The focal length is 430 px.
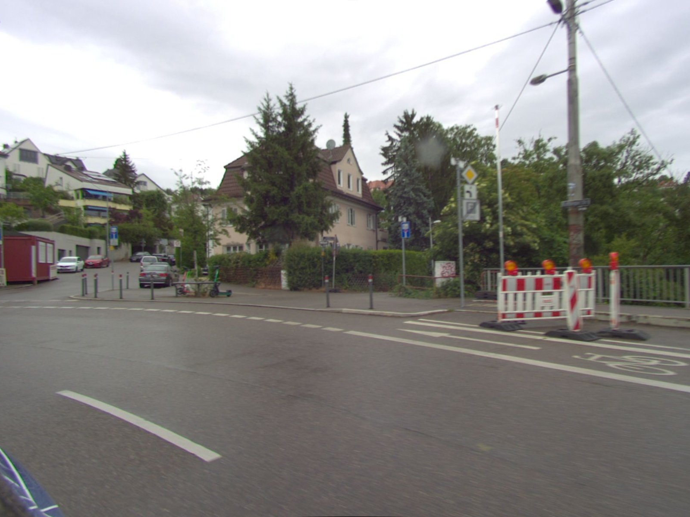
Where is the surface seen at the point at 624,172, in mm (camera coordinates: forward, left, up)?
(29474, -19471, 5808)

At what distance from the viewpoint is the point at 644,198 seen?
29783 millimetres

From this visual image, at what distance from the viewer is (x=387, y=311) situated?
37.2 feet

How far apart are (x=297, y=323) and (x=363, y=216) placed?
3104 cm

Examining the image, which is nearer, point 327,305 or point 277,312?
point 277,312

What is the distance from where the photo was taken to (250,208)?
91.8 ft

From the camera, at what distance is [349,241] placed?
37161 millimetres

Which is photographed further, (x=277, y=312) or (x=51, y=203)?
(x=51, y=203)

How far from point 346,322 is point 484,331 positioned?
308cm

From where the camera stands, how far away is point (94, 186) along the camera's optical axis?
72.5 meters

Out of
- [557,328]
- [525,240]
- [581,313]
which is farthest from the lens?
[525,240]

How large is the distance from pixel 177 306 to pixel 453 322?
9011 millimetres

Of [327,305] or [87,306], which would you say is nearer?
[327,305]

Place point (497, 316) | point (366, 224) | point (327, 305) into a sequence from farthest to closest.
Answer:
point (366, 224) > point (327, 305) > point (497, 316)

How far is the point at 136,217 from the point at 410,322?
7016 cm

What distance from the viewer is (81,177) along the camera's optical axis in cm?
7511

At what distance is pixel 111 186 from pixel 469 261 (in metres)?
74.7

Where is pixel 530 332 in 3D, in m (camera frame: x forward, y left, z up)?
(8.56, -3.72, -1.45)

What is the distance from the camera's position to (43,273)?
1211 inches

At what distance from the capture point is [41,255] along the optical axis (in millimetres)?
29951

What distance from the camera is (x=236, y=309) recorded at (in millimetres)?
13077

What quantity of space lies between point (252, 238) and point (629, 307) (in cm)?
2193

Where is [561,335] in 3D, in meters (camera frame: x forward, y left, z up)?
(7.60, -3.87, -1.35)
